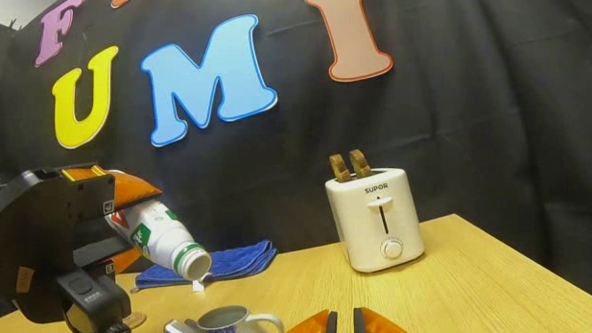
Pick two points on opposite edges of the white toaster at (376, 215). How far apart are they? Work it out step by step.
Real size ≈ 11.9 cm
Opposite edges: (336, 227), (413, 206)
Apparent size = √((413 − 336)² + (227 − 206)²) = 80 px
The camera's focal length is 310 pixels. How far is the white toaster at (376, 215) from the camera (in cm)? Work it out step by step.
Distance from the camera = focal length × real size ÷ apparent size = 310 × 11.9 ÷ 80 = 46.1 cm
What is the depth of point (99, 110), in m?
0.646
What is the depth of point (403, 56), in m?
0.667
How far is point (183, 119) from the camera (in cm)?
67.1
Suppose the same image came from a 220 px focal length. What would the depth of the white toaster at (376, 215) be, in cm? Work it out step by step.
Distance from the camera = focal length × real size ÷ apparent size = 220 × 11.9 ÷ 80 = 32.7 cm
